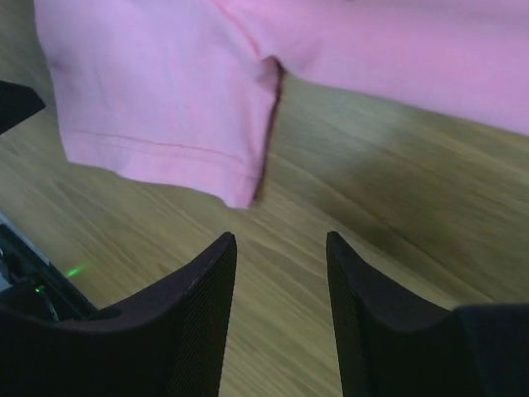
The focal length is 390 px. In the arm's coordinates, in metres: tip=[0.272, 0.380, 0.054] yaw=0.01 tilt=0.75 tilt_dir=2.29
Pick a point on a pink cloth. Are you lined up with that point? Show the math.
Pink cloth: pixel (165, 45)
Going straight down, the gripper lands at: (314, 217)
Gap right in the image ≈ -0.078 m
Gap up in the image ≈ 0.074 m
Image right, in the arm's axes = (cos(yaw), sin(yaw)) = (cos(0.01), sin(0.01)) = (1.000, 0.010)
Image up, in the arm's axes = (-sin(yaw), cos(yaw)) = (-0.010, 1.000)
Move = gap right · image right + gap up · image up = -0.078 · (1.000, 0.010) + 0.074 · (-0.010, 1.000) = (-0.079, 0.073) m
New position = tip + move = (0.272, 0.380) + (-0.079, 0.073) = (0.193, 0.453) m
Distance to move = √((-0.079)² + 0.073²) = 0.108 m
Lined up (within 0.02 m)? 0.108 ≥ 0.02, so no
